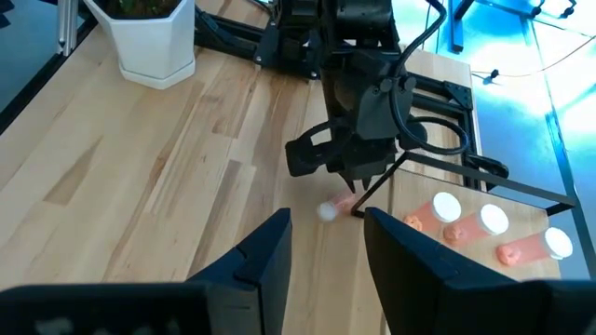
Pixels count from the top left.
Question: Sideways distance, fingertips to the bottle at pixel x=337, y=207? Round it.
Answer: 4 centimeters right

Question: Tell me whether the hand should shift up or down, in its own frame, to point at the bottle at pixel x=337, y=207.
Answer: down

